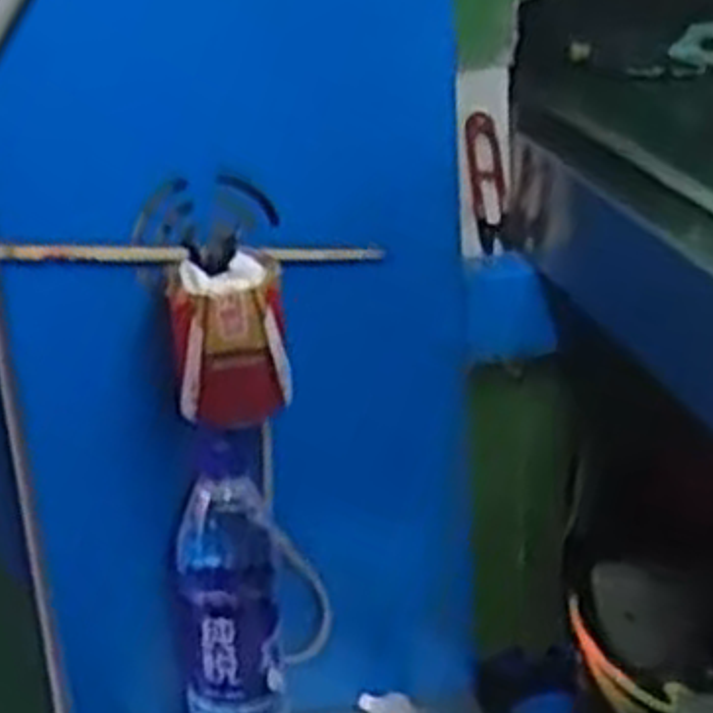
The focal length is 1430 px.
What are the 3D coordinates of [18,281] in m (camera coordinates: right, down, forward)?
(-0.200, -0.044, 0.836)

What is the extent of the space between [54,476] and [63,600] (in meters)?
0.093

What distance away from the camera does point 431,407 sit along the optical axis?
37.96 inches

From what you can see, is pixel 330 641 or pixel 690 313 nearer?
pixel 690 313

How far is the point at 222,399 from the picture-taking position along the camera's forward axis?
812 millimetres

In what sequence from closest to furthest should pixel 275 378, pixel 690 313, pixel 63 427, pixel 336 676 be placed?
1. pixel 690 313
2. pixel 275 378
3. pixel 63 427
4. pixel 336 676

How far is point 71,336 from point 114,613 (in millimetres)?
200

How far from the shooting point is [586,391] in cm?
92.4

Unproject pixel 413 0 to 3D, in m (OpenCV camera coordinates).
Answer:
(0.033, -0.207, 0.837)

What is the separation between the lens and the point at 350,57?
86.6 cm

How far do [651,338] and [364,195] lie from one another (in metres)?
0.267

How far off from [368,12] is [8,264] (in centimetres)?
25.9

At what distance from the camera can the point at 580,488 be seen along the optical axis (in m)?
1.019

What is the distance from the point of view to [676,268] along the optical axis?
671 millimetres

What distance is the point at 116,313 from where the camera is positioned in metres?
0.841

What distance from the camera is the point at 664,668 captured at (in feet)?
3.014

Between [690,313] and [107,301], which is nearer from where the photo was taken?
[690,313]

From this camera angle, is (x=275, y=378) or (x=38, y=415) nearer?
(x=275, y=378)

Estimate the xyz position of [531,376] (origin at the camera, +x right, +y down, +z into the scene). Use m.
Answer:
(0.113, 0.013, 0.935)

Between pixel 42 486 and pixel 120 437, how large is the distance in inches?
3.23

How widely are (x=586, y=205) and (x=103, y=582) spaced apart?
1.297ft

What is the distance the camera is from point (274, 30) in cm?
87.3

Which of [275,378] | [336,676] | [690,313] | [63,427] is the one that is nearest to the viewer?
[690,313]
